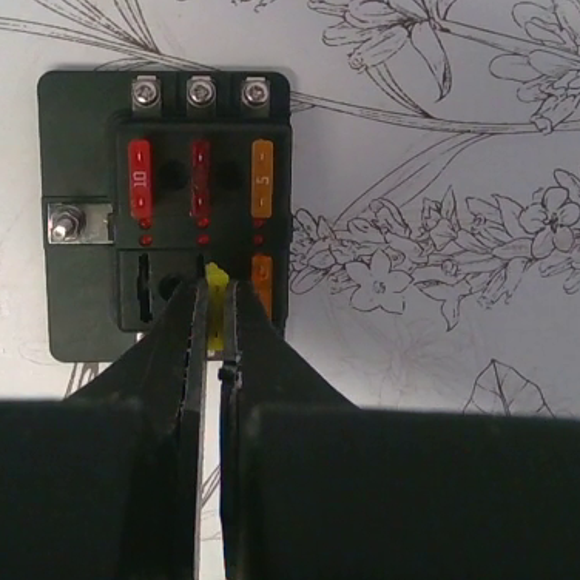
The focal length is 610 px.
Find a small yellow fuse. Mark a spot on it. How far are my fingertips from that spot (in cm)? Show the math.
Where the fingertips would meet: at (199, 296), depth ≈ 14.9 cm
Small yellow fuse: at (259, 148), depth ≈ 15.5 cm
Ahead = object depth − fingertip depth = 15.5 − 14.9 = 0.6 cm
Right of the fingertips ≈ 1.5 cm
Down from the fingertips ≈ -3.7 cm
Distance = √(ahead² + right² + down²) = √(0.6² + 1.5² + (-3.7)²) = 4.0 cm
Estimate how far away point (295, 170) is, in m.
0.179
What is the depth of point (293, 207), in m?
0.181
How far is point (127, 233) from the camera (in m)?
0.160
